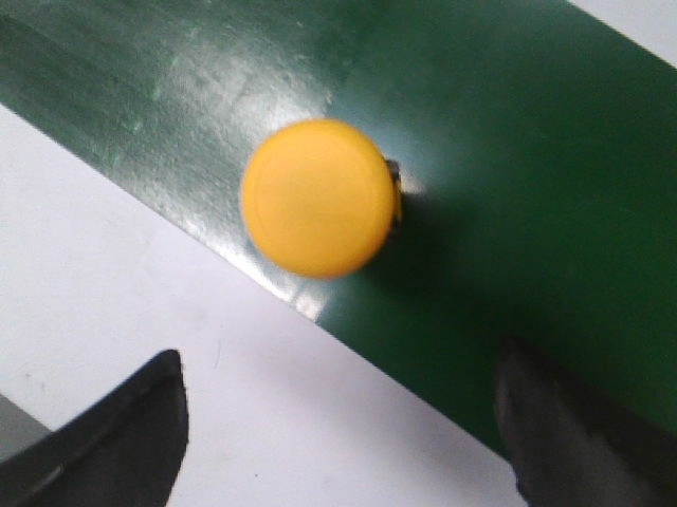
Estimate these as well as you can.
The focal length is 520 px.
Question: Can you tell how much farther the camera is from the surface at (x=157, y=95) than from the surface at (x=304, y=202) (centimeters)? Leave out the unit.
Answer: 11

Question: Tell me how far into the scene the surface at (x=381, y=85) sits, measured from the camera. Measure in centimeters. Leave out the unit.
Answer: 20

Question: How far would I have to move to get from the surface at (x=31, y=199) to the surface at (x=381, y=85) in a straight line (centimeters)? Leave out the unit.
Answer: 21

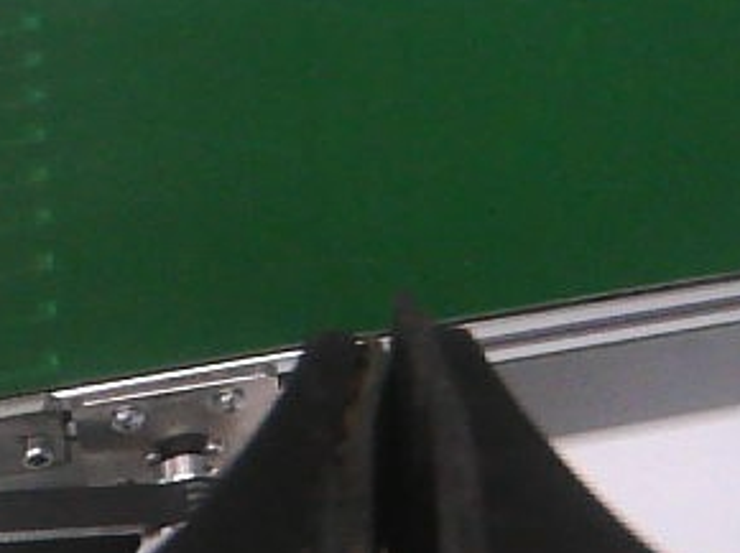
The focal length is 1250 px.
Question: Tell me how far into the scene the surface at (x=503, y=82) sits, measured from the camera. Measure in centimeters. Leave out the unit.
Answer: 36

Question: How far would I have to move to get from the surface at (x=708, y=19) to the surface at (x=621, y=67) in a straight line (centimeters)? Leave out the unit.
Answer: 4

